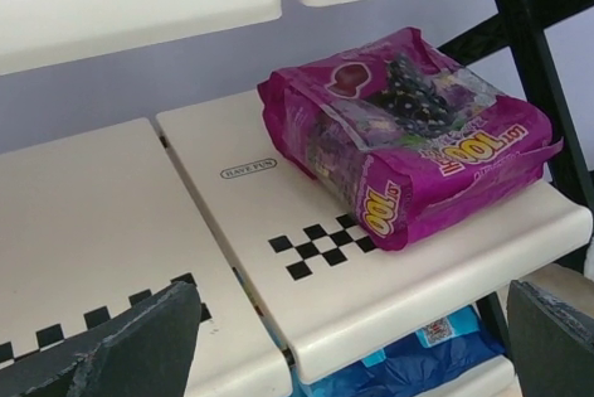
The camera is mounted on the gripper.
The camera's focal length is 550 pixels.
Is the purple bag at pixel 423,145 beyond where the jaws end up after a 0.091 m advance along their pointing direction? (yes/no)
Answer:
yes
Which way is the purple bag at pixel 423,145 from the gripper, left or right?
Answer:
right
